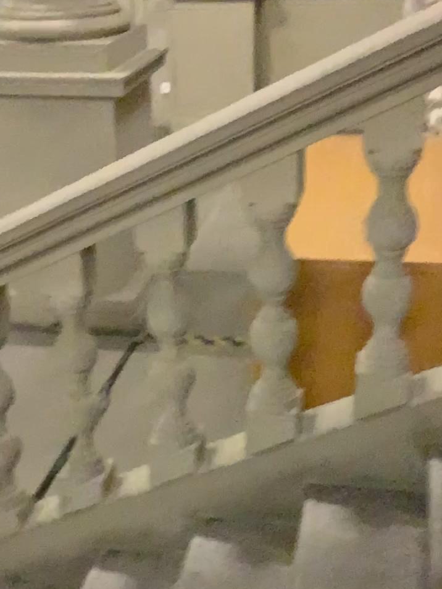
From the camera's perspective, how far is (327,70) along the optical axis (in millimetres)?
2143

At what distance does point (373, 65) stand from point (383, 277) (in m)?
0.50

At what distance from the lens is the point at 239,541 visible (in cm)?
257

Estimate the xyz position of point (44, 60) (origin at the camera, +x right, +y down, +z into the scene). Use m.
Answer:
(-0.84, -1.11, 4.78)

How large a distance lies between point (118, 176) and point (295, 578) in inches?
41.4

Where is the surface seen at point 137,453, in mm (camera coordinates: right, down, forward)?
(-229, 438, 2687)

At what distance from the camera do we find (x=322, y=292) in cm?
257

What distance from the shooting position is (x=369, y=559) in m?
2.24

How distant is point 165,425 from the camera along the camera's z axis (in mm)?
2677

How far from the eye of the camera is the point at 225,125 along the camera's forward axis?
7.34ft

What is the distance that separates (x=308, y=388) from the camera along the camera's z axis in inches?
99.9

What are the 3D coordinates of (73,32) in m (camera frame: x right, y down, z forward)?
(-0.71, -1.25, 4.82)

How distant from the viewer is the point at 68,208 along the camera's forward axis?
93.2 inches

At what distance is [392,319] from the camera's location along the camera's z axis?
2.40 metres
